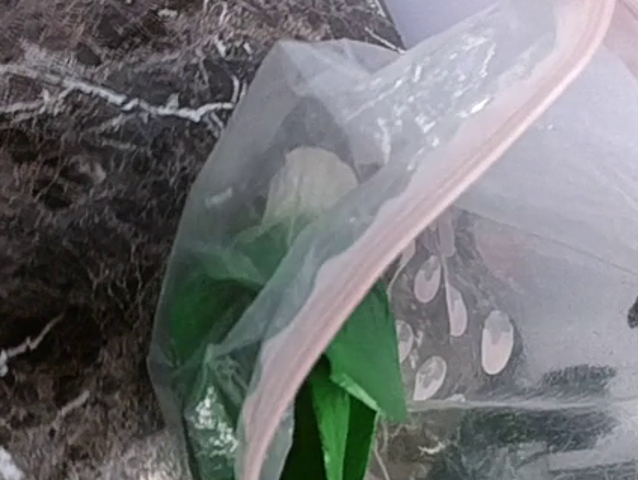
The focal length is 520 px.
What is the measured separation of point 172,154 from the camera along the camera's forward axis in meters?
0.276

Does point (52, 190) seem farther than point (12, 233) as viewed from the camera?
Yes

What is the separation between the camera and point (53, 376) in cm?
18.8

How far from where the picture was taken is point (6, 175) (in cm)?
19.2

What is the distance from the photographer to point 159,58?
28.5 cm

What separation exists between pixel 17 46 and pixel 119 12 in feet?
0.255

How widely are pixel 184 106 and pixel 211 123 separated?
0.071 feet

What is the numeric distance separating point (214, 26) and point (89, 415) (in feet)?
0.880

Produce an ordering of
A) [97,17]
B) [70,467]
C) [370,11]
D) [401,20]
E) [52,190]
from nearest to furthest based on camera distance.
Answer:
[70,467] < [52,190] < [97,17] < [370,11] < [401,20]

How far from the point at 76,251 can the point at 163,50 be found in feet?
0.472

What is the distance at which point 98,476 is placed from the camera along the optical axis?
0.628 feet

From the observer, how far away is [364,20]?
56.6 cm

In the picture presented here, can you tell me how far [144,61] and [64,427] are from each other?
0.668 feet

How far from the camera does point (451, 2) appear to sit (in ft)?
2.243

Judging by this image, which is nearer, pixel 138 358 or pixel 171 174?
pixel 138 358

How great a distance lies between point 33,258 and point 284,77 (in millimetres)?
238

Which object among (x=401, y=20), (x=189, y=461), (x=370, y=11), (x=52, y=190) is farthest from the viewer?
(x=401, y=20)

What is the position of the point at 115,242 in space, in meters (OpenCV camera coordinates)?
(-0.096, 0.001, 0.232)

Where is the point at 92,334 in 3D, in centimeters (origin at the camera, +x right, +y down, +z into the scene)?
(-9.8, 4.2, 20.9)

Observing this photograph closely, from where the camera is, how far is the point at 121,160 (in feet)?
0.804

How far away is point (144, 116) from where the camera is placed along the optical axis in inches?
10.44

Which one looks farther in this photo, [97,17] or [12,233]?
[97,17]

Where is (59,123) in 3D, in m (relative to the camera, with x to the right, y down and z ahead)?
(-0.122, -0.056, 0.220)
